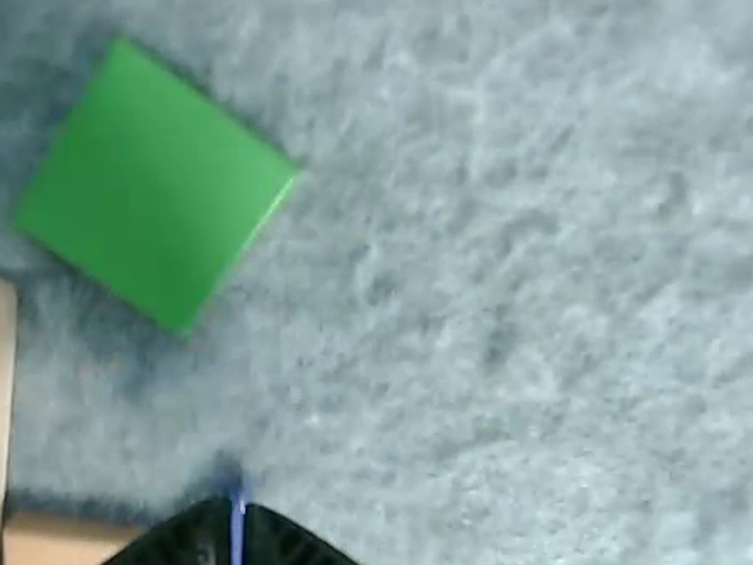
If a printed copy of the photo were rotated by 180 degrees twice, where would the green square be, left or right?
left

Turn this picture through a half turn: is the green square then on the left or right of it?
right

